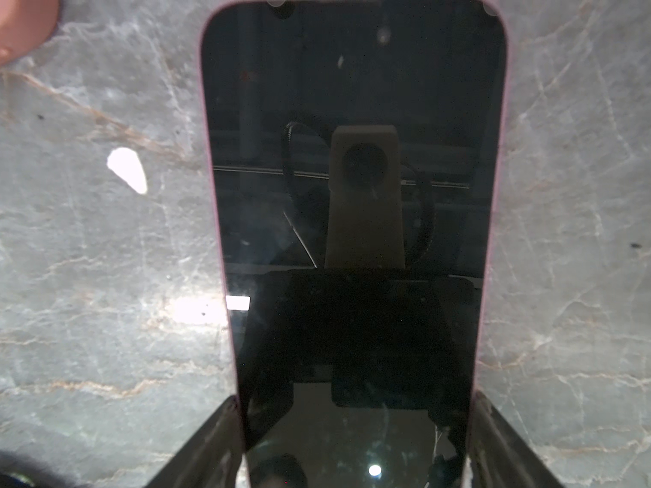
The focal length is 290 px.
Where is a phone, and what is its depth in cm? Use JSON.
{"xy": [355, 93], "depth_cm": 7.5}
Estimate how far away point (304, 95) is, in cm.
7.6
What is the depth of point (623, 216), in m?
0.083
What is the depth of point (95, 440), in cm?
10.1
